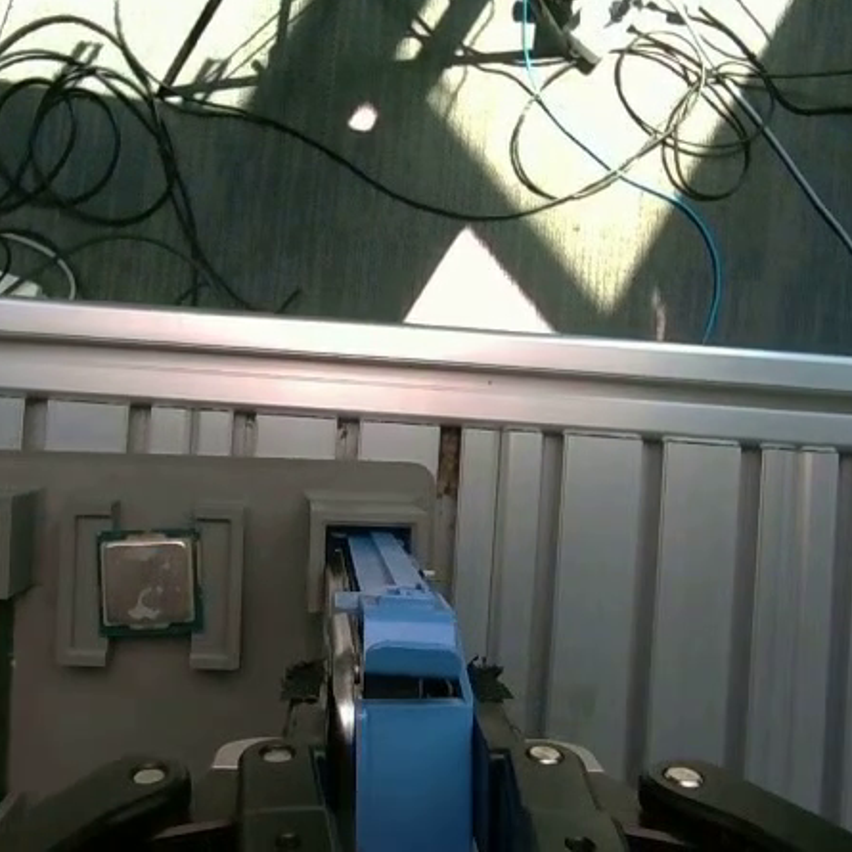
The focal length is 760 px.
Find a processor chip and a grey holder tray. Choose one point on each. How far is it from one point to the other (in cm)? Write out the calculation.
Processor chip: pixel (150, 582), depth ~ 26.8 cm
Grey holder tray: pixel (106, 736), depth ~ 27.8 cm
Offset across the image ~ 6.2 cm
Depth offset = 27.8 - 26.8 = 1.0 cm
Total distance = sqrt(offset across the image**2 + depth offset**2) = sqrt(6.2**2 + 1.0**2) = 6.3 cm
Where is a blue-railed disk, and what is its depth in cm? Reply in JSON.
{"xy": [391, 644], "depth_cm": 13.2}
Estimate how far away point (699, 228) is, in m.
1.141
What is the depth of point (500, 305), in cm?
113.2
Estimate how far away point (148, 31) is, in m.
1.131
